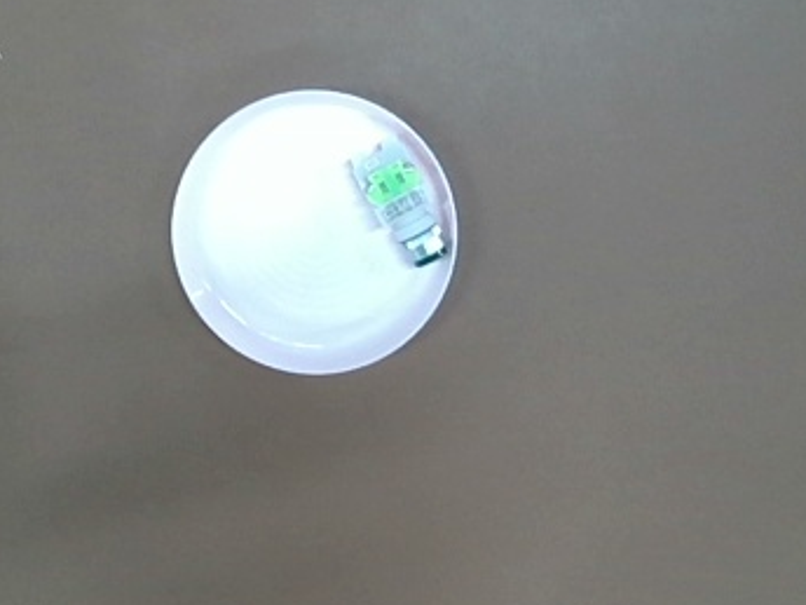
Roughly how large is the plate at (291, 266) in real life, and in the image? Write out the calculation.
Actual size ≈ 18.3 cm
Opposite edges: (189, 169), (442, 296)
Size in the image = sqrt((442 - 189)^2 + (296 - 169)^2) = 283 px
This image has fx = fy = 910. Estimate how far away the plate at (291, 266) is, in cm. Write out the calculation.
Depth = focal length * actual size / size in the image = 910 * 18.3 / 283 = 58.8 cm
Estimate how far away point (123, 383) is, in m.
0.621
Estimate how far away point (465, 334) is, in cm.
61.5
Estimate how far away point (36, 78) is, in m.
0.583
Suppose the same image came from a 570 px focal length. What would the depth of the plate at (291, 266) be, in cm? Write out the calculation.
Depth = focal length * actual size / size in the image = 570 * 18.3 / 283 = 36.9 cm
